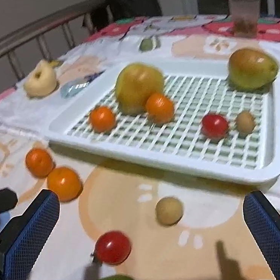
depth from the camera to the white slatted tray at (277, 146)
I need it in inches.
7.8

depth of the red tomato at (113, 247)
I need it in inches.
7.0

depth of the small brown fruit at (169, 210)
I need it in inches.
7.8

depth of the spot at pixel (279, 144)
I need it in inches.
7.9

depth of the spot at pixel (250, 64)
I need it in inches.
11.3

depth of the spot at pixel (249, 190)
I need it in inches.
8.2

